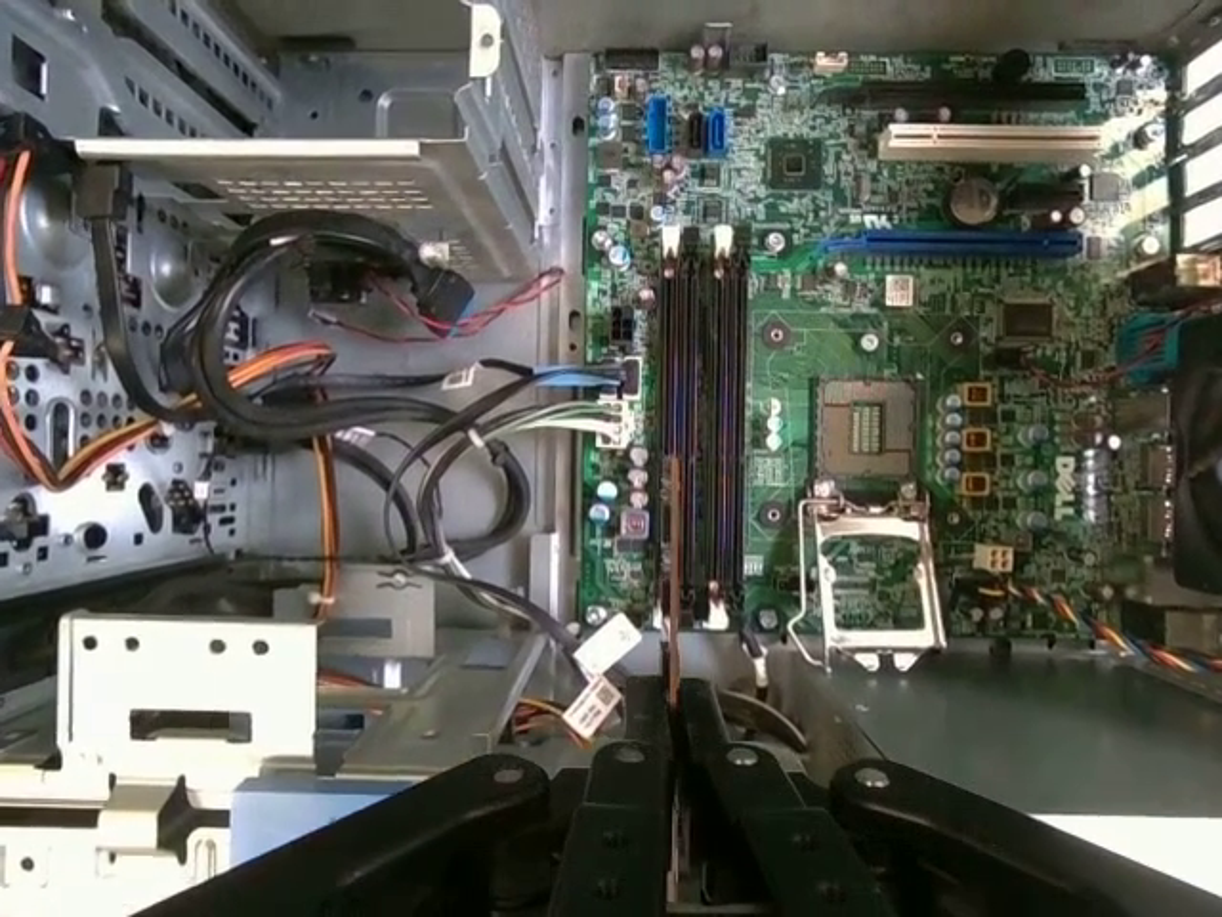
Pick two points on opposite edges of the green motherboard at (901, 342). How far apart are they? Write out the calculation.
Physical span: about 22.2 cm
Opposite edges: (587, 336), (1116, 347)
Apparent span = sqrt((1116 - 587)^2 + (347 - 336)^2) = 529 px
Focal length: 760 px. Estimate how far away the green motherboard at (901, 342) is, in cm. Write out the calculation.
Distance from the camera = focal length * physical span / apparent span = 760 * 22.2 / 529 = 31.9 cm
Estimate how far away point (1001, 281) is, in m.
0.313
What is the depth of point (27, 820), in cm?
17.4
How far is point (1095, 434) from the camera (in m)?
0.312
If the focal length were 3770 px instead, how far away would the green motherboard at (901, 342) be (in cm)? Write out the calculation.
Distance from the camera = focal length * physical span / apparent span = 3770 * 22.2 / 529 = 158.2 cm
